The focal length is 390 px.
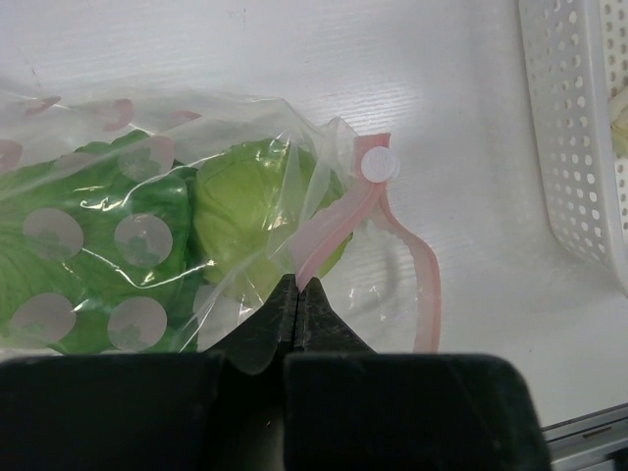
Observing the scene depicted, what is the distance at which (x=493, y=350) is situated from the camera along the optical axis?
31.8 centimetres

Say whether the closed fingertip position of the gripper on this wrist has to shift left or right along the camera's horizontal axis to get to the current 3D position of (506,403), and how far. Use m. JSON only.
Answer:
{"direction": "right", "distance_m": 0.022}

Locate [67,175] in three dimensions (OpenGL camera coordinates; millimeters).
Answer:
(-143, 38, -218)

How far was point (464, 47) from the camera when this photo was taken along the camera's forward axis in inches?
10.80

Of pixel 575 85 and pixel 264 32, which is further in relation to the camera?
pixel 264 32

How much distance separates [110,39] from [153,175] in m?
0.103

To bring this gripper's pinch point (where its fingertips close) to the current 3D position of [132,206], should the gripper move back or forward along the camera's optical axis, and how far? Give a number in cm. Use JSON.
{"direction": "forward", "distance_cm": 5.9}

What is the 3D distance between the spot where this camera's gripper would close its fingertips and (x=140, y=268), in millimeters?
109

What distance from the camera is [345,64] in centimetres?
26.5

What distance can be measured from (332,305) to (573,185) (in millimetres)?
181

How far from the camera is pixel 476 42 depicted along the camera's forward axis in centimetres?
27.5

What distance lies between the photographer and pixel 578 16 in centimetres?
20.2

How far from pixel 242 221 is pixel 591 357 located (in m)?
0.325

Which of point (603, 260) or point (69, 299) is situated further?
point (603, 260)

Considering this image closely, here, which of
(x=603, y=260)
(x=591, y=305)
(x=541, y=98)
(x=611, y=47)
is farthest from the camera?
(x=591, y=305)

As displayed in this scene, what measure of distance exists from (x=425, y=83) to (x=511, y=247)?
145mm

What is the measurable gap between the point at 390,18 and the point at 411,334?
0.233m

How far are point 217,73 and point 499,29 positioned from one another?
0.204 metres

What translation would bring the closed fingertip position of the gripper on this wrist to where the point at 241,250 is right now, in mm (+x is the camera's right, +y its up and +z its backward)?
(-39, 10, -82)

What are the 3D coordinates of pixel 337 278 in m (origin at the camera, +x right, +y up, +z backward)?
(0.015, -0.028, -0.287)

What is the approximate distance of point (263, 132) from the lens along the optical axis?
261 mm

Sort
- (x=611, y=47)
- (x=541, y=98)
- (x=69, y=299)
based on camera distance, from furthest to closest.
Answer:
(x=611, y=47), (x=541, y=98), (x=69, y=299)

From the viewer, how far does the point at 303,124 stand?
265mm

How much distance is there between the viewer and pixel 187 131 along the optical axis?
0.838 feet

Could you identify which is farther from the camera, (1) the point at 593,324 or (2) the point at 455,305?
(1) the point at 593,324

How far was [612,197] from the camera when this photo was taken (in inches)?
8.46

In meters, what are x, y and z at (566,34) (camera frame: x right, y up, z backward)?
(0.142, 0.117, -0.215)
